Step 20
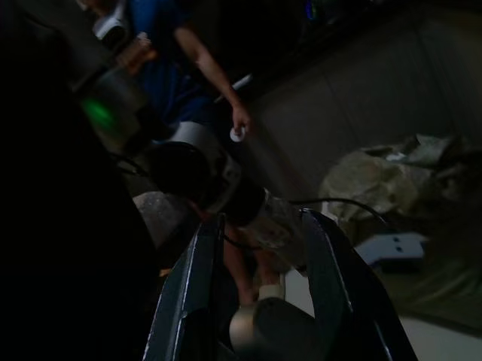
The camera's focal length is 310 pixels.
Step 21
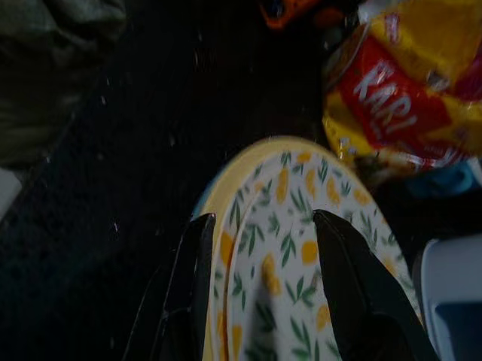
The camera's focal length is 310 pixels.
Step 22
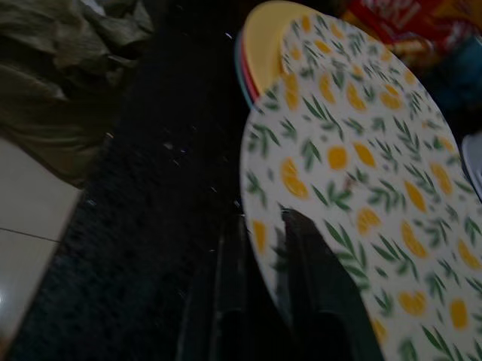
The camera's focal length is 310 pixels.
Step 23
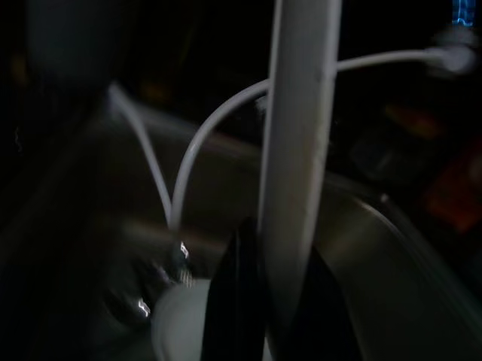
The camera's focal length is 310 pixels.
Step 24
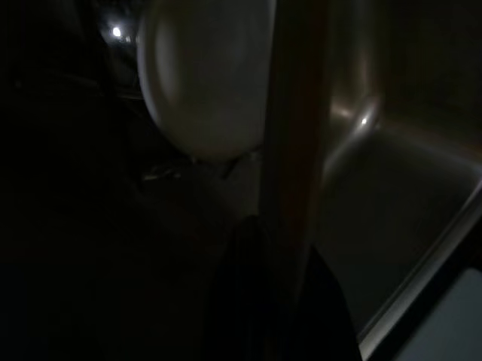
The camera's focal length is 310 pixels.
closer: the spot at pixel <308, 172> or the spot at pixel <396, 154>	The spot at pixel <308, 172>.
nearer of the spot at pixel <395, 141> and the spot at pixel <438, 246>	The spot at pixel <438, 246>.
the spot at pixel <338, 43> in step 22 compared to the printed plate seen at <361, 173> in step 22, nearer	The printed plate seen at <361, 173> in step 22.
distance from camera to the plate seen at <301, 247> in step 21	6.8 in.
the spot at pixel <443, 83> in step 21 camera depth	10.1 in.
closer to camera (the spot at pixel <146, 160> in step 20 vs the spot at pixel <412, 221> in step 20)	The spot at pixel <146, 160> in step 20.
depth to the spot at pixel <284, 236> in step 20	14.2 in.
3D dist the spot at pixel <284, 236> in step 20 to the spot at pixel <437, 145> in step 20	24.4 in.
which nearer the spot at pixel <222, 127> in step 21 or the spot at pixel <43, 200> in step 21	The spot at pixel <43, 200> in step 21.
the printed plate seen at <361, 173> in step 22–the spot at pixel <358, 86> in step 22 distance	2.4 in.
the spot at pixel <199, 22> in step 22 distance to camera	8.7 in.
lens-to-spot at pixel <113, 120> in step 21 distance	5.5 in.
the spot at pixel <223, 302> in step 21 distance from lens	4.4 in.
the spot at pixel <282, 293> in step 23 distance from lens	2.7 in.
